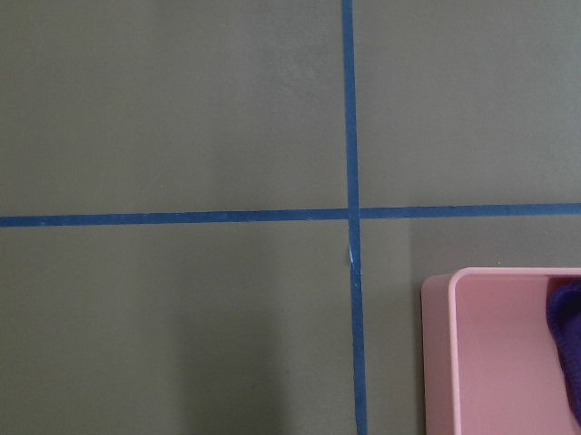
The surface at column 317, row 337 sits 37.4 centimetres from the camera.
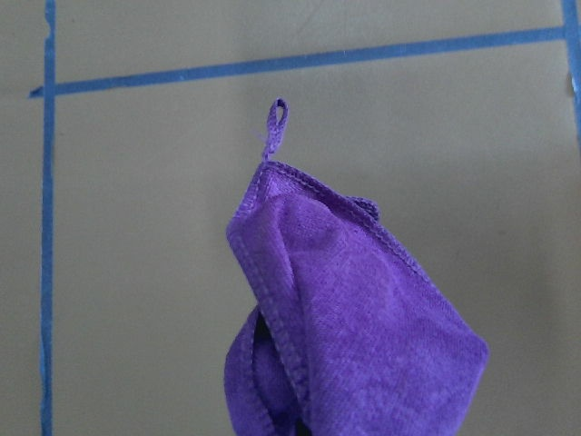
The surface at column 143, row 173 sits 32.9 centimetres from the camera.
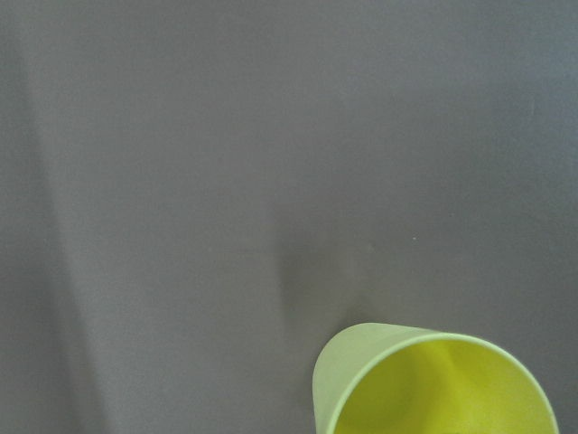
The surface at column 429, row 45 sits 22.5 centimetres from the camera.
